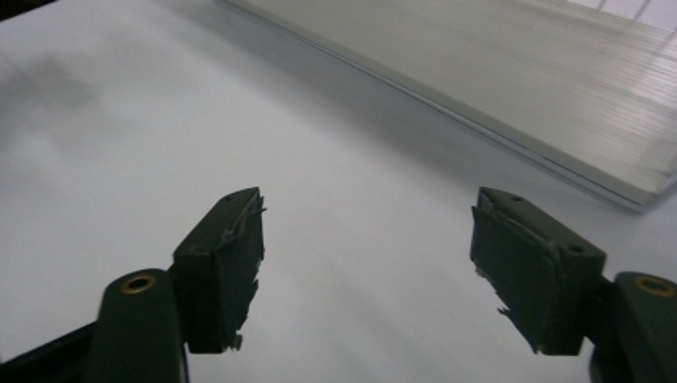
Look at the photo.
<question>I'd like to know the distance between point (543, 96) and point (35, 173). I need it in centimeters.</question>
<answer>approx. 33.5 cm</answer>
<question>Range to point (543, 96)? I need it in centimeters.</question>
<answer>approx. 21.4 cm</answer>
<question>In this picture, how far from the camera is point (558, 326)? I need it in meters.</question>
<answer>approx. 0.071 m</answer>
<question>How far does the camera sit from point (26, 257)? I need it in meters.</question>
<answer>approx. 0.196 m</answer>
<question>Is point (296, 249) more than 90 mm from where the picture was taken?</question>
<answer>yes</answer>
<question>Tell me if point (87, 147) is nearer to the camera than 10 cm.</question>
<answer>no</answer>
